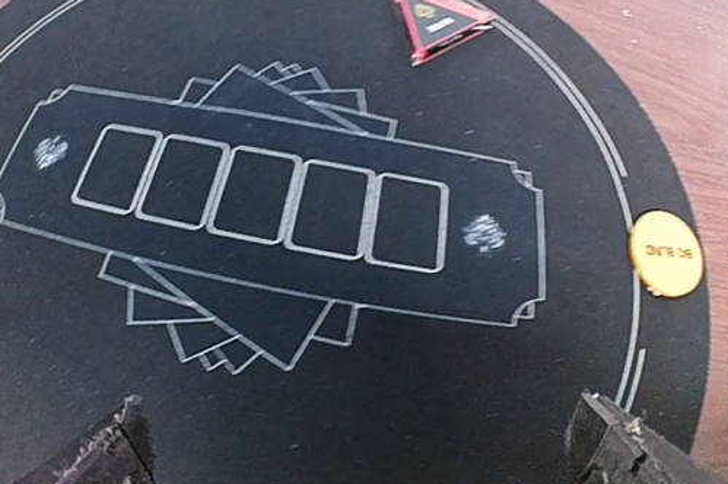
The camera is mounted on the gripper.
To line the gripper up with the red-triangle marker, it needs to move five centimetres right.
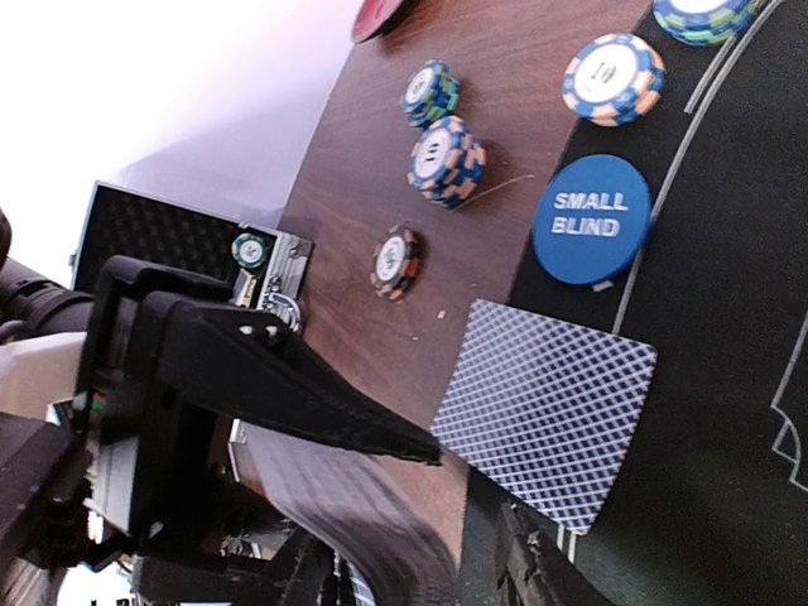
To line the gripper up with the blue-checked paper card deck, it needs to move four centimetres right.
